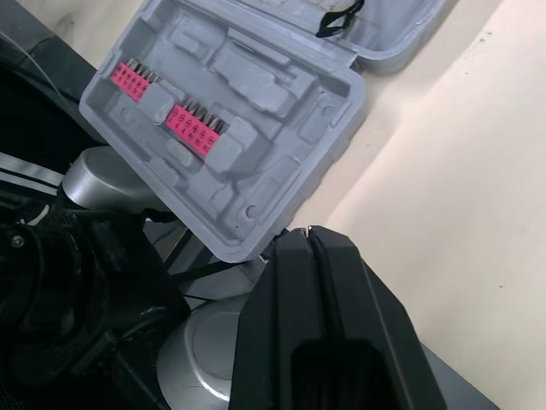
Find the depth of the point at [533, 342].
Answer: 13.6cm
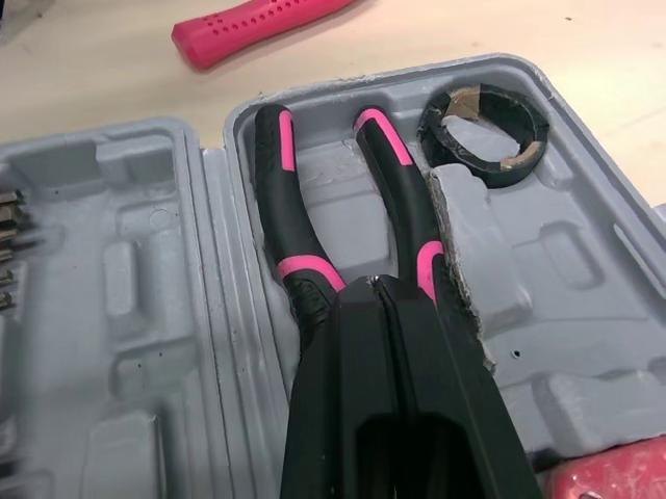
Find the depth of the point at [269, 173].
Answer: 12.5cm
